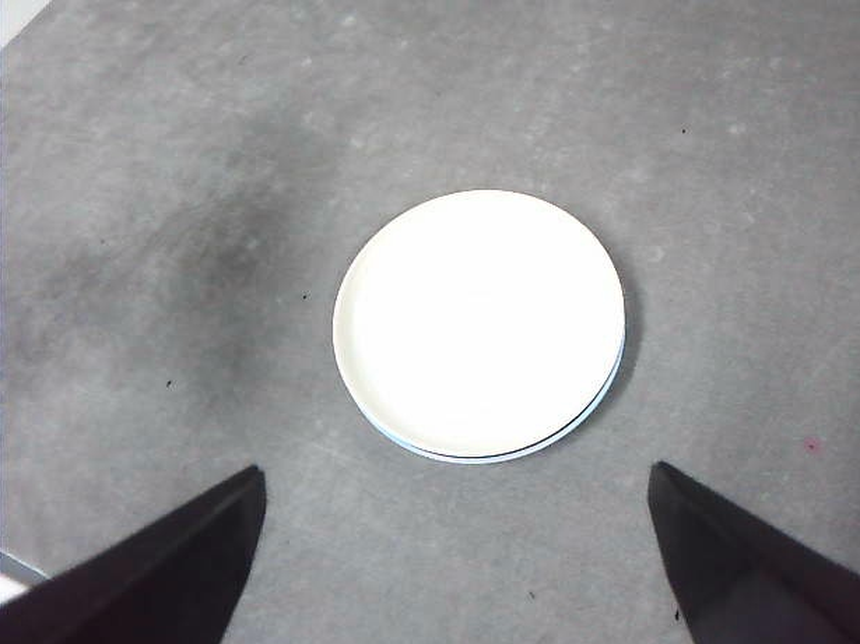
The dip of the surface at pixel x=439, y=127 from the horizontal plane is 0 degrees.
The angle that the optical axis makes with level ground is 58 degrees.
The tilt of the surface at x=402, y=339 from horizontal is 6 degrees.
